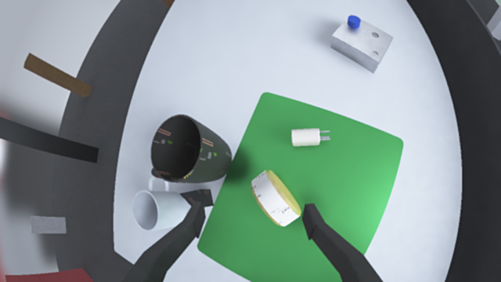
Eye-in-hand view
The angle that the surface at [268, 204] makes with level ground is 3 deg.
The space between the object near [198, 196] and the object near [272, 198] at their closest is 0.10 m.
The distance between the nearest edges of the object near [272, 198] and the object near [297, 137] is 0.05 m.
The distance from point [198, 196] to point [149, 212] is 0.13 m.
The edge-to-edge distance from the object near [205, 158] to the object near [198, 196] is 0.01 m.
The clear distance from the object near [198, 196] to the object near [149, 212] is 0.02 m.
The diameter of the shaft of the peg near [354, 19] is 0.03 m.
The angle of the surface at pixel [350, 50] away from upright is 1 deg.
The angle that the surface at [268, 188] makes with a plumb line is 69 deg.
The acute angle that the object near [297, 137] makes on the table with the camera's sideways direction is 1 deg.
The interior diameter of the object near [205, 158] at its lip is 0.09 m.
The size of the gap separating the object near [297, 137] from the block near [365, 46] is 0.17 m.
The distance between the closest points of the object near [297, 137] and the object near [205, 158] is 0.11 m.
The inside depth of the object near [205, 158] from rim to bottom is 0.11 m.
